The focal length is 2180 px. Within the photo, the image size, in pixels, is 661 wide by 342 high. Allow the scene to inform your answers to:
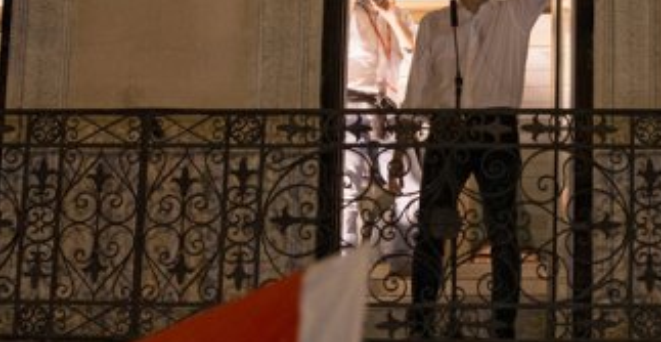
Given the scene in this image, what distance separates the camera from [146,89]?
445 inches

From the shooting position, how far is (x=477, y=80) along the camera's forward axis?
10.7 meters

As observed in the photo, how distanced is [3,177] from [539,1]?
2.77 m

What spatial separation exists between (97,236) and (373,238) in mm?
1315

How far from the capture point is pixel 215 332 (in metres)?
4.56

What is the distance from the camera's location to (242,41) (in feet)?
37.2

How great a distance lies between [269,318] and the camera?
15.0 ft

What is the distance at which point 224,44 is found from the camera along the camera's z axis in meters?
11.3

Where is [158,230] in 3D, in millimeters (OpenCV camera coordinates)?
(-842, 291, 10749)

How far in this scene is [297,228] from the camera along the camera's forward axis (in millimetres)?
10802

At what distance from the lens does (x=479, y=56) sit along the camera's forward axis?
1071cm

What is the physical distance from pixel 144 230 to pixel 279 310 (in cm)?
595

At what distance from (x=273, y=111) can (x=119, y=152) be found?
88cm

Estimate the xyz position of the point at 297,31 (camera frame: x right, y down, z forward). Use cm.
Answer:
(-17, -72, 1132)

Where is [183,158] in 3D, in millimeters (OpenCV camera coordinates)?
(-710, -59, 10565)

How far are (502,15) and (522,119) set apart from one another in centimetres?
52

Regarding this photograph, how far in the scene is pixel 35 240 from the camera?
418 inches

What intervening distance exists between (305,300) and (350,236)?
20.3 feet
